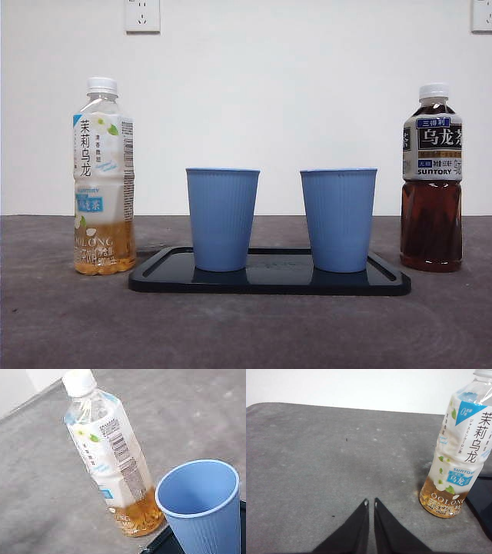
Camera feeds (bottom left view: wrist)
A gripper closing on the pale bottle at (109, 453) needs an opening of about six centimetres.
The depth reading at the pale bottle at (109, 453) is forty-seven centimetres.
